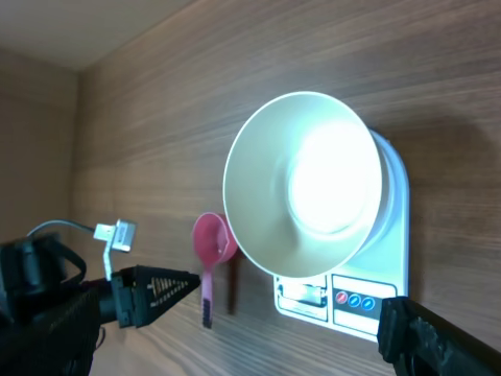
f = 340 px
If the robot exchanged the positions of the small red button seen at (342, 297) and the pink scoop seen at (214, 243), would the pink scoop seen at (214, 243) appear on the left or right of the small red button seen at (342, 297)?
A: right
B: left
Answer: A
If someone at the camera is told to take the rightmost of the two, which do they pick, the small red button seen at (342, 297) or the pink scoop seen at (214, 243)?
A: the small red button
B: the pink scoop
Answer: A
